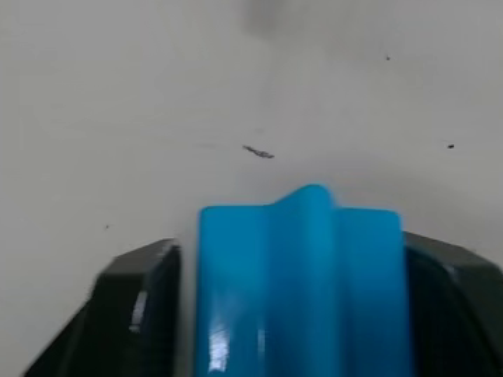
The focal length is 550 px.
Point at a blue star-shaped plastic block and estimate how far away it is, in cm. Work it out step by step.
Pixel: (299, 299)
Opposite edges: (197, 292), (407, 290)
Size in pixels = sqrt((407 - 197)^2 + (292 - 290)^2) = 210 px
True size ≈ 3.3 cm
Distance from the camera = focal length * true size / size in pixels = 550 * 3.3 / 210 = 8.6 cm
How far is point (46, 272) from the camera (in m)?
0.100
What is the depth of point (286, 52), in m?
0.118
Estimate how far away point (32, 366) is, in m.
0.068
